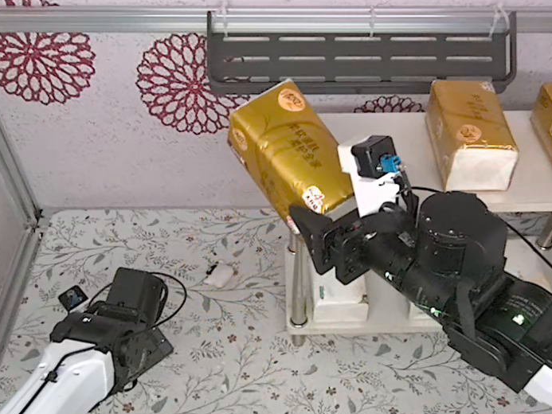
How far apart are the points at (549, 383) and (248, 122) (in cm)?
38.4
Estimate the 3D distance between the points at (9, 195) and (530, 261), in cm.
100.7
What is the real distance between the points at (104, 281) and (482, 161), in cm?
72.3
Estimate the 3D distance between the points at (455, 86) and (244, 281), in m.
0.523
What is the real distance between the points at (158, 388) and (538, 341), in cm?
66.9
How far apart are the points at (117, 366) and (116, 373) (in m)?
0.008
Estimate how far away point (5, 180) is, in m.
1.186
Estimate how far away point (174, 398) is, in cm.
97.1
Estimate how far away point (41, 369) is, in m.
0.552
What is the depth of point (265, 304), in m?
1.090
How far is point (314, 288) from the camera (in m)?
0.966
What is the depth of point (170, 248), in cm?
118.8
